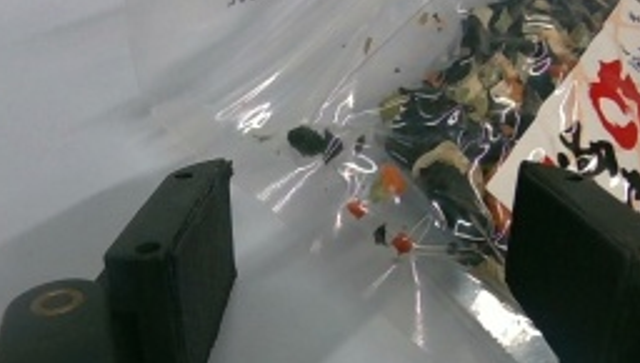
Guess how far the spot at pixel 226,173 is from the lens. 93 millimetres.
How far from the camera would you say the spot at pixel 96,269 is? 96 millimetres.
Need depth of the spot at pixel 543,206 from the camera. 91 millimetres.
Quick one: depth of the spot at pixel 268,103? 111 millimetres.
